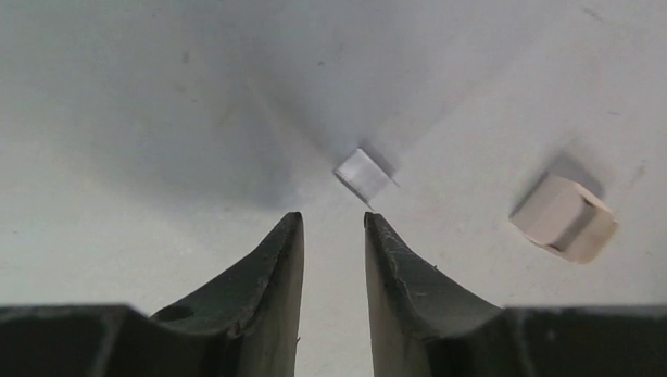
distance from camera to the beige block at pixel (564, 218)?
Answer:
0.197 meters
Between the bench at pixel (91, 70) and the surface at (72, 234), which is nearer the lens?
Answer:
the bench at pixel (91, 70)
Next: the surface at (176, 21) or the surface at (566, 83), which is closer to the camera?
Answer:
the surface at (176, 21)
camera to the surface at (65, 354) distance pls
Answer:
0.032 meters
